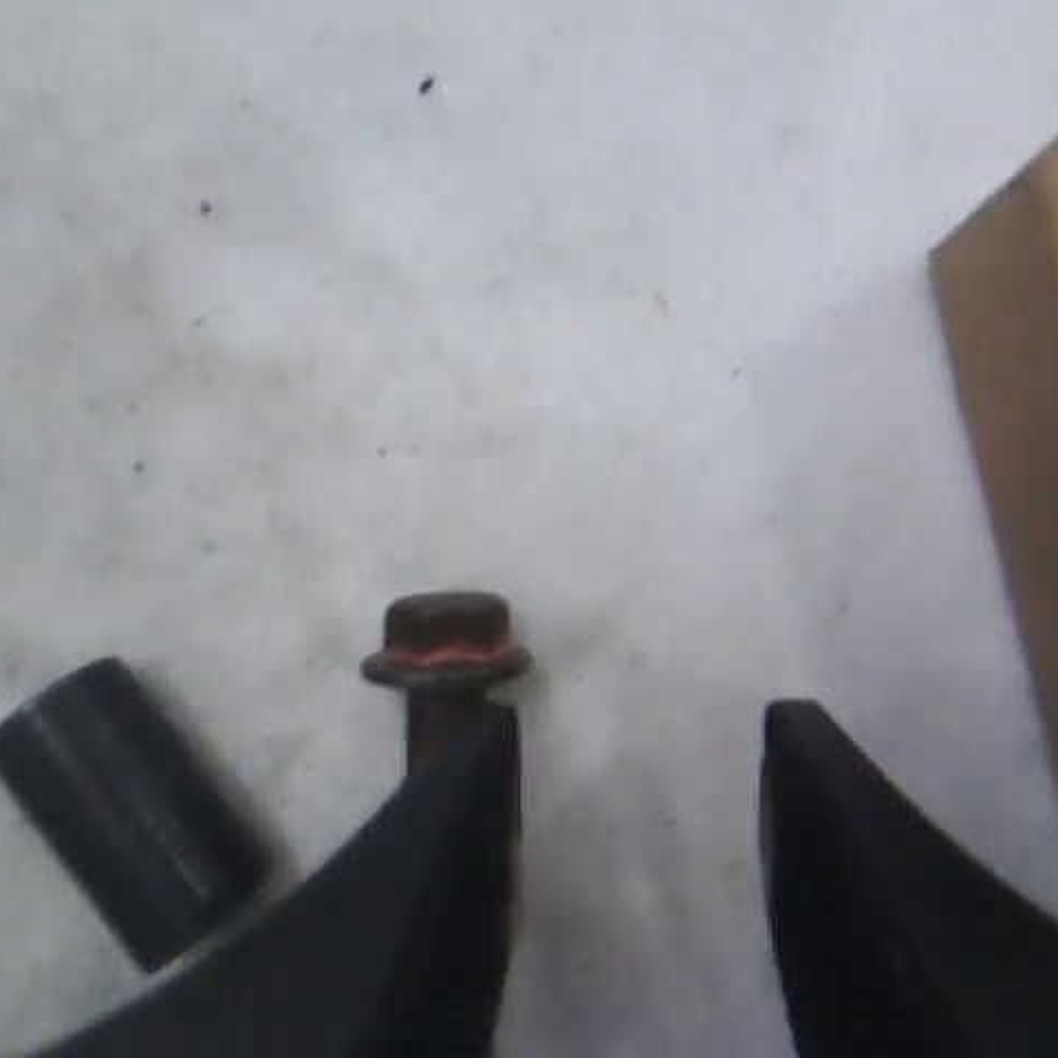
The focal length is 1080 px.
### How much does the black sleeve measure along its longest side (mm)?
34

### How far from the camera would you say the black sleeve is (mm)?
127

